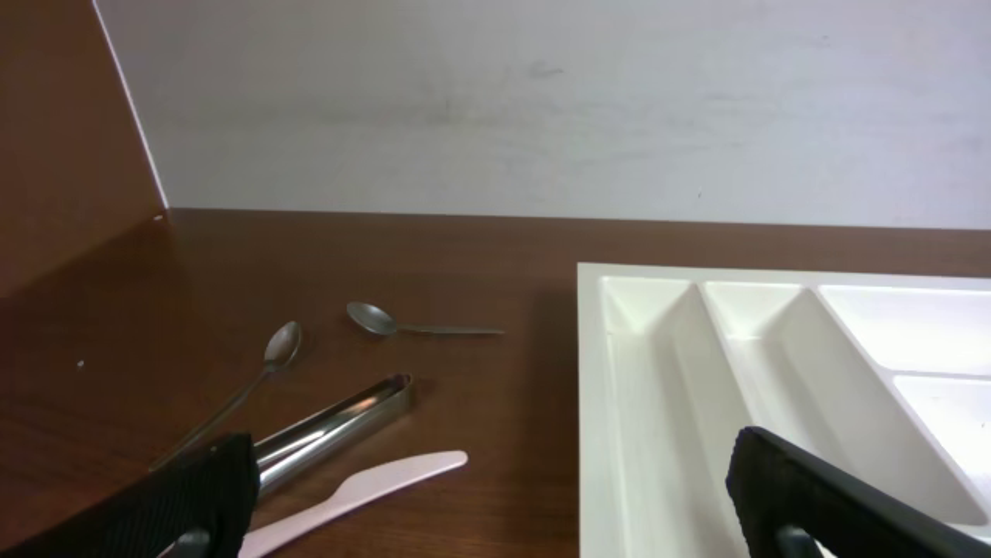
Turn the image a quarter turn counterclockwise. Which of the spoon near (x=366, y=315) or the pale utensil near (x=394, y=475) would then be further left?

The spoon.

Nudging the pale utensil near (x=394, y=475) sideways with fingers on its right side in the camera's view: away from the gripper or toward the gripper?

Away from the gripper.

